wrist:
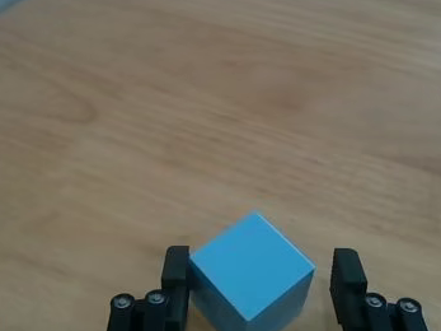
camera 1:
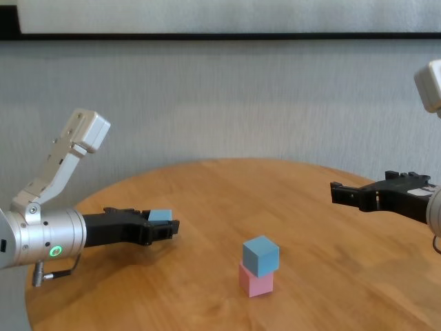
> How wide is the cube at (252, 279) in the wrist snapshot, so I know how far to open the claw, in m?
Edge to edge, the cube at (252, 279) in the wrist snapshot spans 0.040 m.
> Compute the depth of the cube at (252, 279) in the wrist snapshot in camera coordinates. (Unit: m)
The depth of the cube at (252, 279) in the wrist snapshot is 0.159 m.
